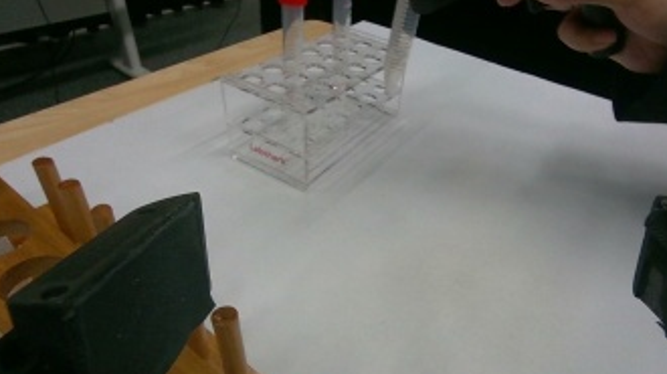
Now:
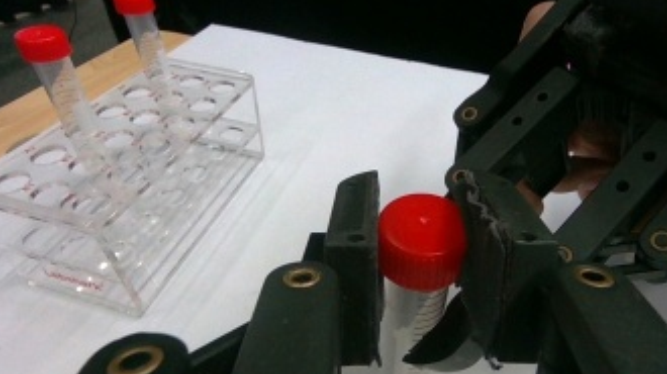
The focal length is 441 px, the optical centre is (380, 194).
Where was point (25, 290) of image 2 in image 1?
[230, 159]
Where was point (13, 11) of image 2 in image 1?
[182, 2]
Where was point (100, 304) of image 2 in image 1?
[277, 177]
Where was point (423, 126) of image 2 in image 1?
[526, 119]
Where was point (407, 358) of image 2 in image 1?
moved
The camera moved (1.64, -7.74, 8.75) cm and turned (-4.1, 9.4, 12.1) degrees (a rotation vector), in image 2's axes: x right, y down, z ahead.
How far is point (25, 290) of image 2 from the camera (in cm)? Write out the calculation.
Same point in image 1: (230, 159)
Lens distortion: small
Without the rotation = (230, 159) rotated by (4.1, -9.4, -12.1) degrees = (135, 166)
Shift in y = 166 - 290 = -124 px
Pixels from centre = 166 - 194 = -28 px
Depth = (focal length * move down - pixels from centre * move ahead) / shift = (441 * (-7.74) - (-28) * 8.75) / (-124) = (-3413.34 - (-245)) / (-124) = -3168.34 / (-124) = 25.6 cm
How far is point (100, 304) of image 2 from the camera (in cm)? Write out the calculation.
Same point in image 1: (277, 177)
Lens distortion: small
Without the rotation = (277, 177) rotated by (4.1, -9.4, -12.1) degrees = (192, 175)
Shift in y = 175 - 304 = -129 px
Pixels from centre = 175 - 194 = -19 px
Depth = (focal length * move down - pixels from centre * move ahead) / shift = (441 * (-7.74) - (-19) * 8.75) / (-129) = (-3413.34 - (-166.25)) / (-129) = -3247.09 / (-129) = 25.2 cm
